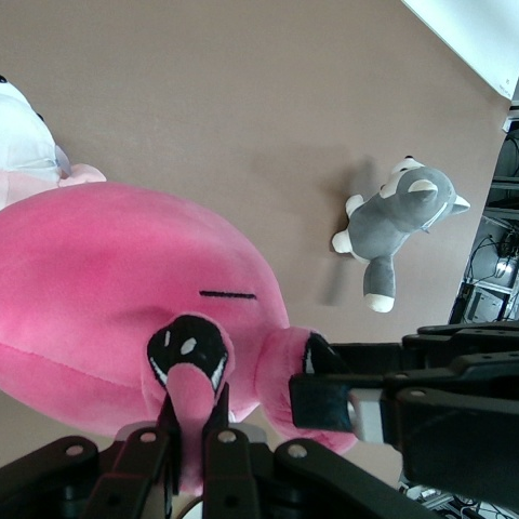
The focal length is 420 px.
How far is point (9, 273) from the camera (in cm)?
18.4
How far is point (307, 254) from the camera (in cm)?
74.8
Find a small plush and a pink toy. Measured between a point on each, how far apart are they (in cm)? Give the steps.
Small plush: pixel (418, 197), depth ≈ 65.6 cm
Pink toy: pixel (108, 296), depth ≈ 18.2 cm
Offset across the image ≈ 37.6 cm
Depth offset = 65.6 − 18.2 = 47.4 cm
Straight-line distance = √(offset across the image² + depth offset²) = √(37.6² + 47.4²) = 60.5 cm
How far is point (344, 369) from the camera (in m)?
0.188
